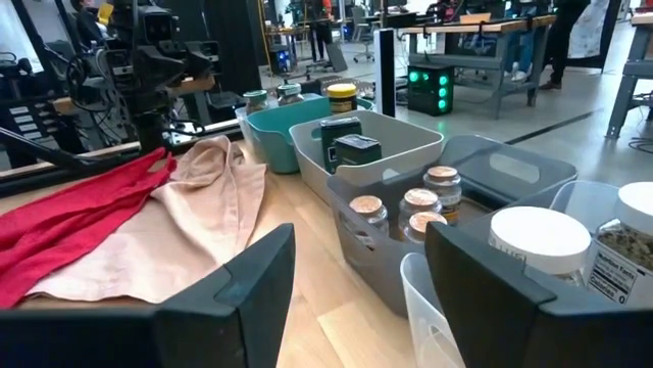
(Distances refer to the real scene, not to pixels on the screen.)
| spatial distance the spot at 132,273 to the spot at 293,146 | 27 cm. |
| the spot at 132,273 depth value | 34 cm. |
| camera-to-spot at 510,47 distance | 345 cm. |
